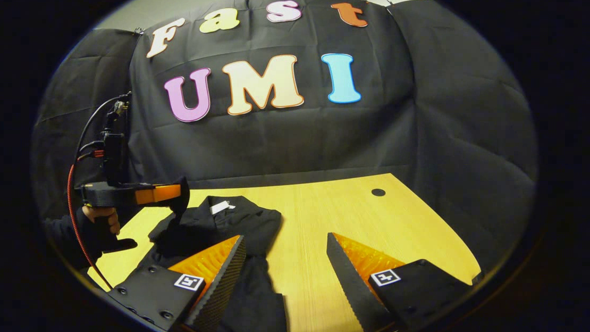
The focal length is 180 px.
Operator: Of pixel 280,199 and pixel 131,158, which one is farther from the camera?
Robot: pixel 131,158
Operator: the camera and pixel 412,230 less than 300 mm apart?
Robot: no
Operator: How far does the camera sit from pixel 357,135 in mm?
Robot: around 849 mm
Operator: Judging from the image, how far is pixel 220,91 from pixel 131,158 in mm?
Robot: around 780 mm
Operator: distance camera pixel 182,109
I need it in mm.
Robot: around 743 mm
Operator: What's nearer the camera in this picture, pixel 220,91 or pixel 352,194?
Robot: pixel 352,194
